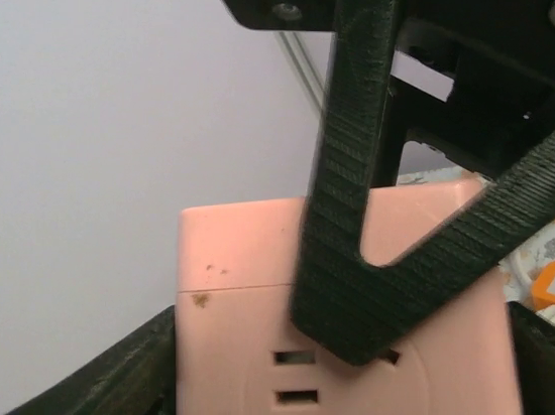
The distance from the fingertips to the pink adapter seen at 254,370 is 2.5 cm.
